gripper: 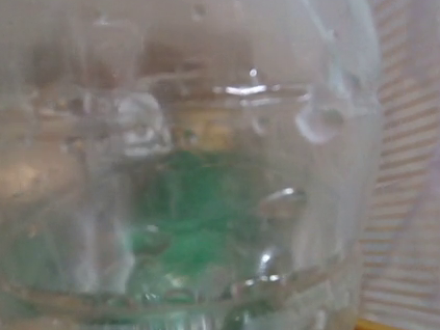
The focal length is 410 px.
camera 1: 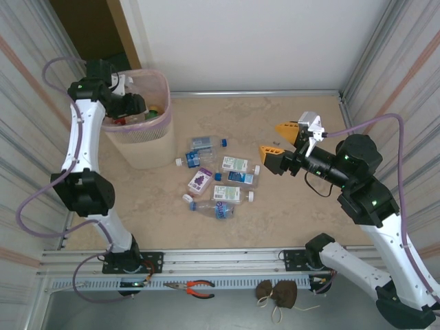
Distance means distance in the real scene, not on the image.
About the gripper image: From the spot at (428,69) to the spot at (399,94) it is 1.6 cm.
